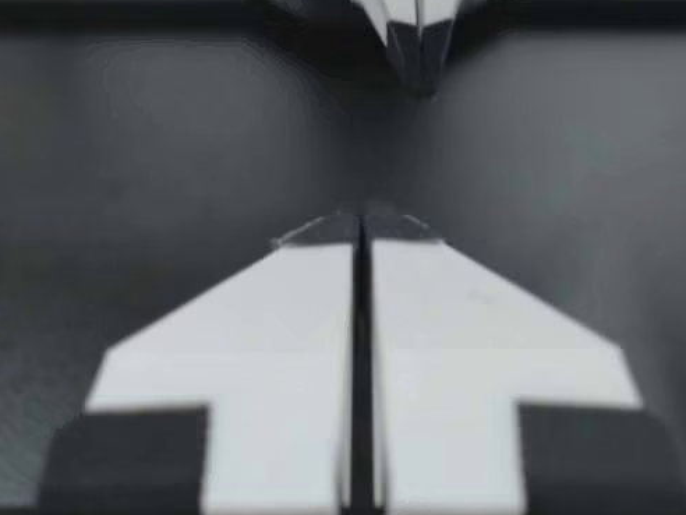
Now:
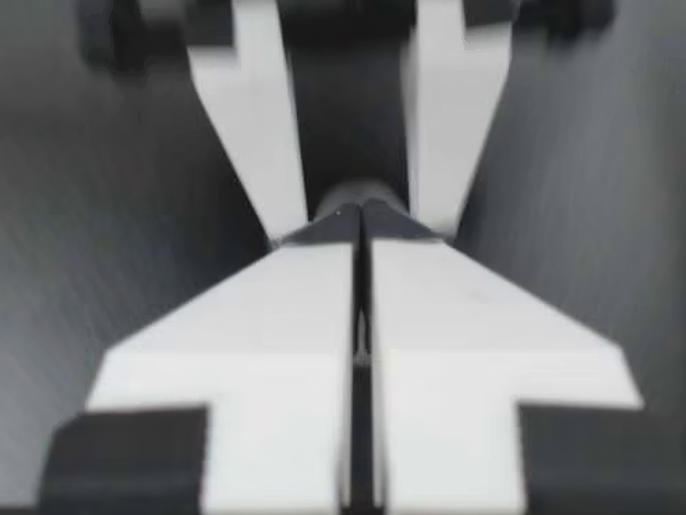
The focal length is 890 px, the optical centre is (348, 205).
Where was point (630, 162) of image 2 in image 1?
[617, 303]
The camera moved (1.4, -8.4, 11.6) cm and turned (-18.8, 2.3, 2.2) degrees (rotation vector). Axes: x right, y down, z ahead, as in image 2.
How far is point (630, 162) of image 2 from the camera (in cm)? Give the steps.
Match in image 1: (617, 303)
Lens distortion: small
With the camera's turn undone = (617, 303) rotated by (18.8, -2.3, -2.2) degrees = (581, -2)
Disparity in y = -2 - 162 = -164 px
Pixels from centre = -2 - 205 = -207 px
Depth = (focal length * move down - pixels from centre * move ahead) / disparity = (890 * (-8.4) - (-207) * 11.6) / (-164) = (-7476 - (-2401.2)) / (-164) = -5074.8 / (-164) = 30.9 cm
